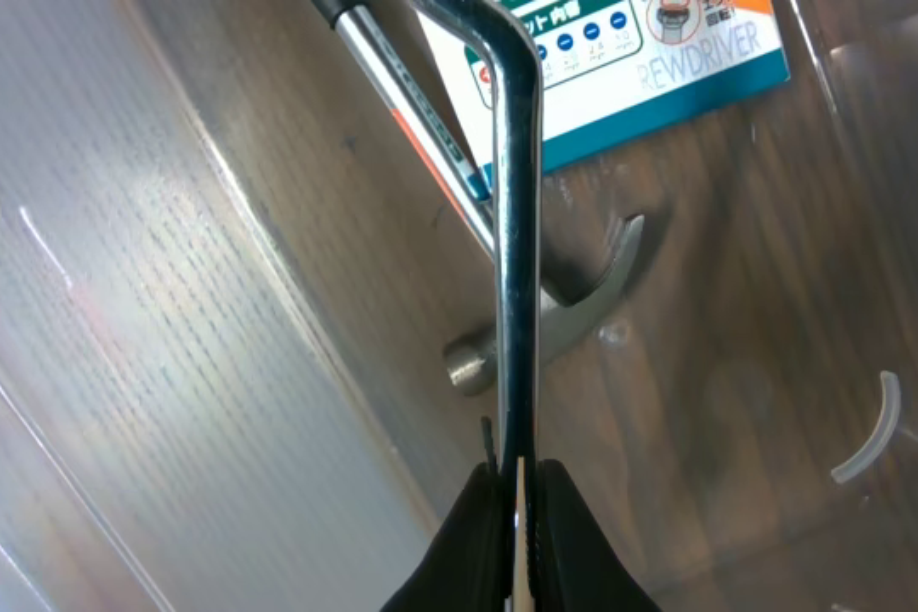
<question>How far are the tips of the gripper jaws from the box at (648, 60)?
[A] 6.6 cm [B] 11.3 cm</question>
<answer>B</answer>
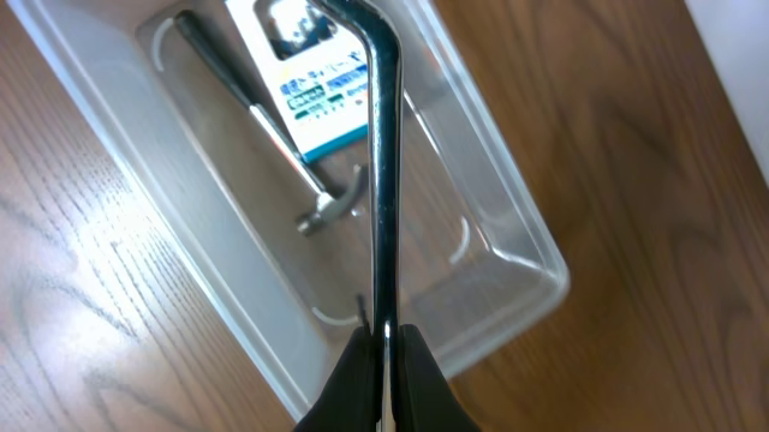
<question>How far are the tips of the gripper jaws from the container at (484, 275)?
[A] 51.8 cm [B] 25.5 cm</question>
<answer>B</answer>
